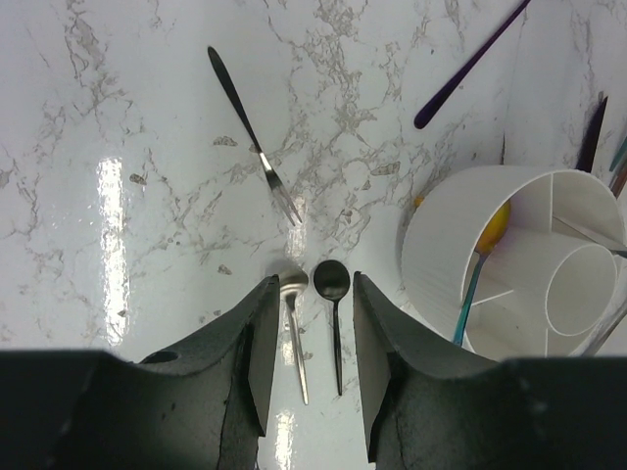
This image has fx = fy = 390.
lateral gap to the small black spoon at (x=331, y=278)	right: 0.01 m
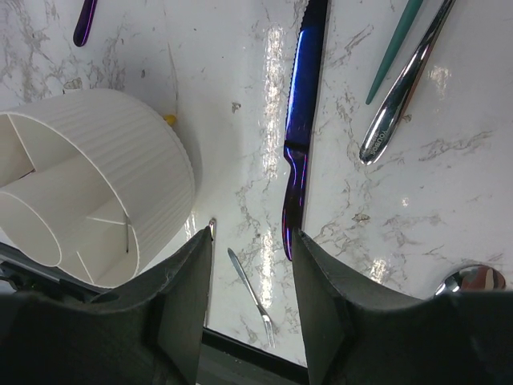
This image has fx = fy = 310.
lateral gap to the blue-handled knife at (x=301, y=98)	right: 0.03 m
